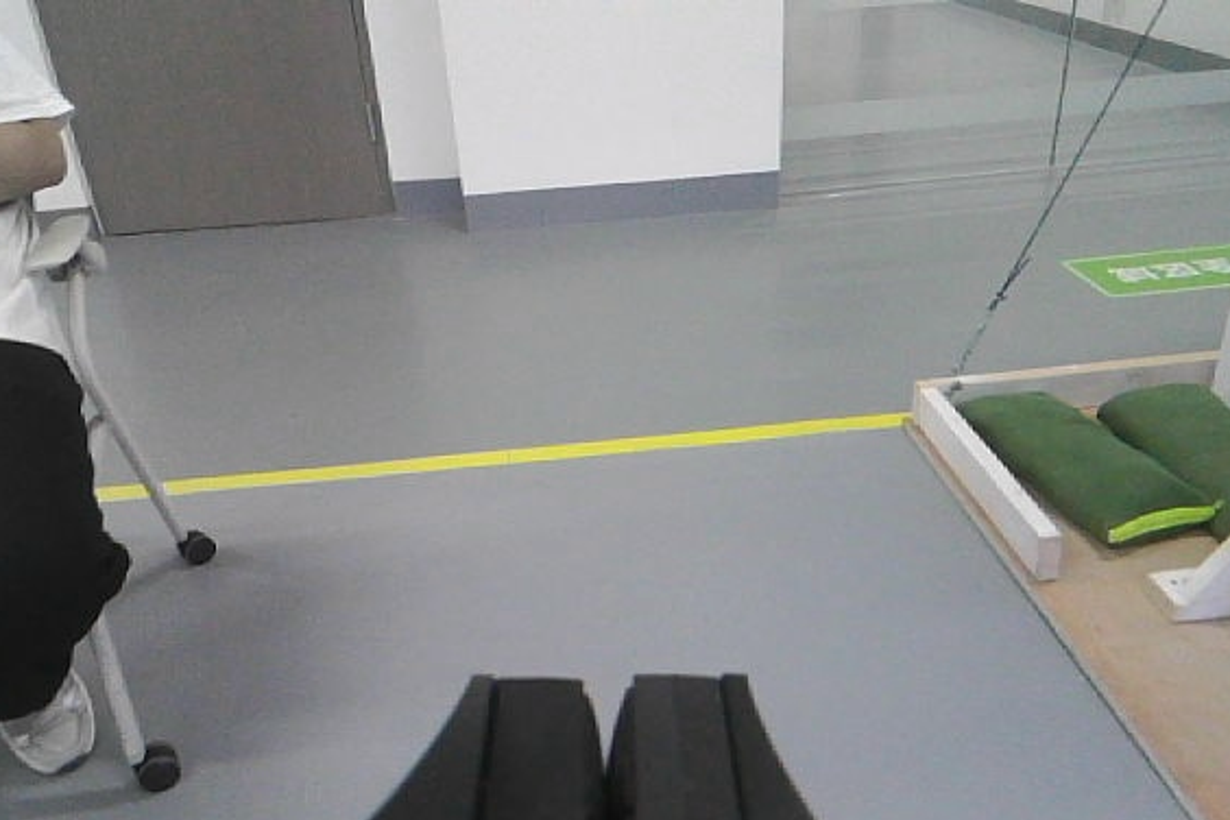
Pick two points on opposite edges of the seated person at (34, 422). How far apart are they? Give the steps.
True size: about 85.8 cm
Edges: (34, 62), (34, 770)
Size in the image = 770 - 62 = 708 px
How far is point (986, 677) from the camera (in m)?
1.44
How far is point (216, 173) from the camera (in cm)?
344.1
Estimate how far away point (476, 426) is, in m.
2.18
